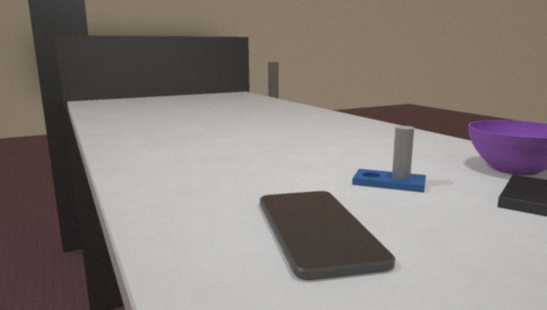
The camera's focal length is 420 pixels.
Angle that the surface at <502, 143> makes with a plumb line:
13 degrees
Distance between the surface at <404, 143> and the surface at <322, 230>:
16.9 cm
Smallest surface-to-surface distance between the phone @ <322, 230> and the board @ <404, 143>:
5.4 cm
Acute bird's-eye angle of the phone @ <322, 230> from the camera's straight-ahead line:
12 degrees
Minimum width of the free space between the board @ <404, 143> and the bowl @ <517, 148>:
8.7 cm
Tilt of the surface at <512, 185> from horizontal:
0 degrees
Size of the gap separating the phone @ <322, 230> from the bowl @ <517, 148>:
21.1 cm
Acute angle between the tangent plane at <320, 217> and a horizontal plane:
0 degrees
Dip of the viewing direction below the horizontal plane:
14 degrees
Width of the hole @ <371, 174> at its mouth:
2.0 cm
